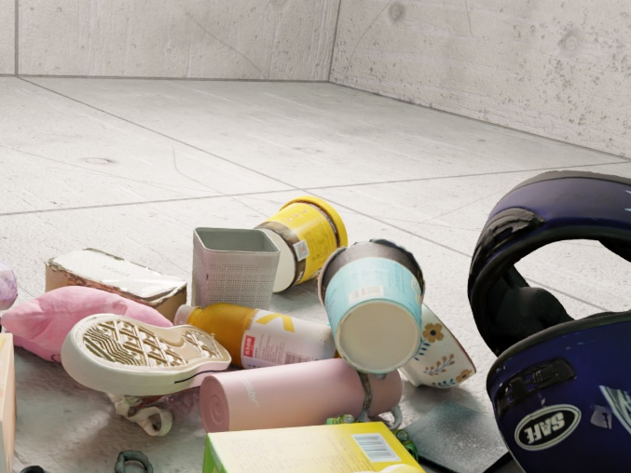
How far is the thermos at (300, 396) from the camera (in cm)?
81.6
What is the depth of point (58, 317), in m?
0.83
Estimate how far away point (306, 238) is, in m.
1.13
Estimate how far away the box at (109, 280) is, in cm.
100.9
